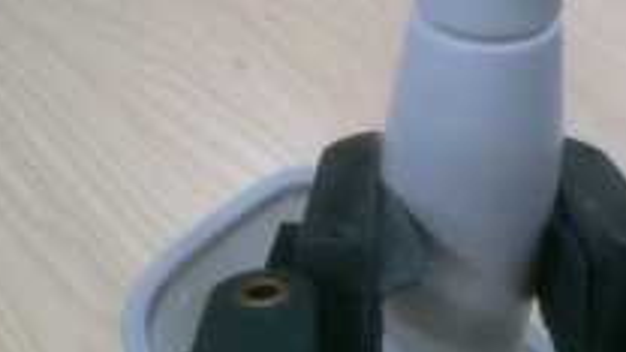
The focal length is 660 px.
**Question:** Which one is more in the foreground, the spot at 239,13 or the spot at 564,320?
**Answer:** spot at 564,320

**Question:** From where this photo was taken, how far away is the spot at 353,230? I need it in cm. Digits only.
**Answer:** 7.6

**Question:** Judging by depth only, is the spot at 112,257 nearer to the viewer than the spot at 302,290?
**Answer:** no

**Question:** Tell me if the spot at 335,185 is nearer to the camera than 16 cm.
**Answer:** yes

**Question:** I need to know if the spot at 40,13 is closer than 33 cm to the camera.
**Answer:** no

